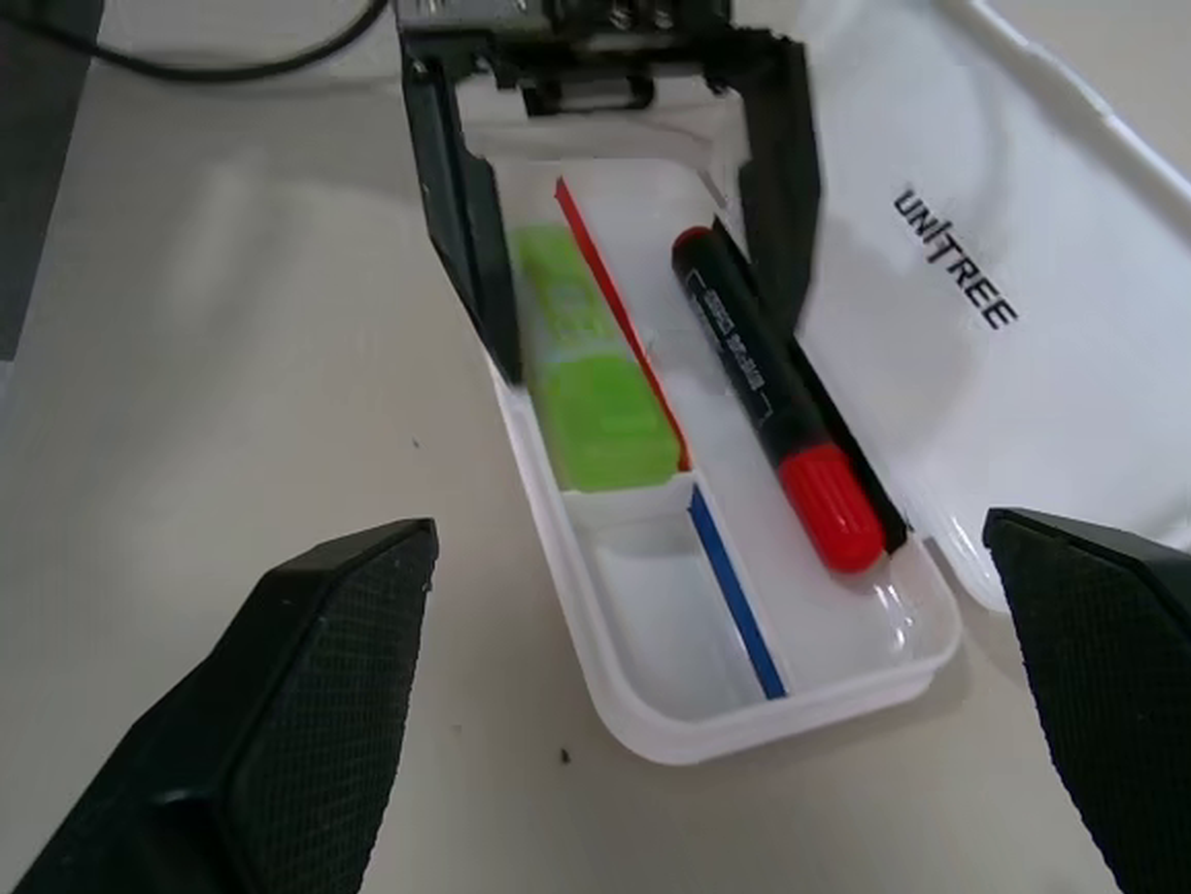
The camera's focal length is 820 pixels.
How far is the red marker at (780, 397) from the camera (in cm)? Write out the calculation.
Real span ≈ 1.6 cm
Edge pixels: (748, 414), (802, 387)
Span in pixels = √((802 − 748)² + (414 − 387)²) = 60 px
Depth = focal length × real span ÷ span in pixels = 820 × 1.6 ÷ 60 = 21.9 cm
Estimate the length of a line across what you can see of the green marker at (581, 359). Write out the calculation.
Real span ≈ 2.7 cm
Edge pixels: (530, 378), (627, 343)
Span in pixels = √((627 − 530)² + (378 − 343)²) = 103 px
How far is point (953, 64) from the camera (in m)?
0.214
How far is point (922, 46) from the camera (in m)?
0.221
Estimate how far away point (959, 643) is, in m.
0.183
